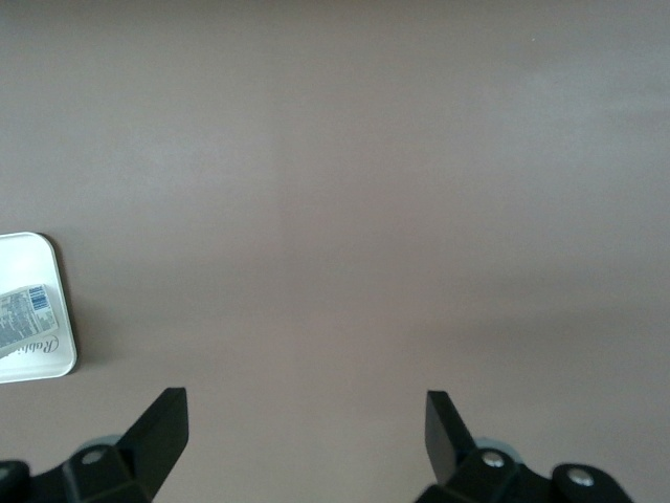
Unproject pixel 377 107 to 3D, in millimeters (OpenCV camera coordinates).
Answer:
(54, -198, 550)

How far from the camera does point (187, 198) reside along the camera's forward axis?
57.6cm

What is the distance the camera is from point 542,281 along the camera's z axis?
0.57 m

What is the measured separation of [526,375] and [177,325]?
523 mm

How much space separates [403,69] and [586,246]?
355 mm

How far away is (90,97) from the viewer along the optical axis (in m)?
0.56

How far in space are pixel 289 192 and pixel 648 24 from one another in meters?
0.52

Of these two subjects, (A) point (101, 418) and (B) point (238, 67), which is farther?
(A) point (101, 418)

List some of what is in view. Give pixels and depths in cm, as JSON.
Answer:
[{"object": "white tray", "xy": [62, 315], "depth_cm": 59.6}, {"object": "milk", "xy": [25, 320], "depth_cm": 56.0}]

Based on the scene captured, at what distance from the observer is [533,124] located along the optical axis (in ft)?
1.79

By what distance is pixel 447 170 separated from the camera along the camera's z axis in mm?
558

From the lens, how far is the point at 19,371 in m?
0.61

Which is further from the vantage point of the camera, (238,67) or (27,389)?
(27,389)

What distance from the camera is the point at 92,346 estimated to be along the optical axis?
61.2 cm

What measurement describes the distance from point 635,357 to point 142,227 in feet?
2.43

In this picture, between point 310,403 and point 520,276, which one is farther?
point 310,403

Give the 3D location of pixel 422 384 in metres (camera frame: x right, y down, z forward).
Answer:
(0.126, 0.195, 0.602)

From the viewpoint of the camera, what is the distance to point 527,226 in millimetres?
565
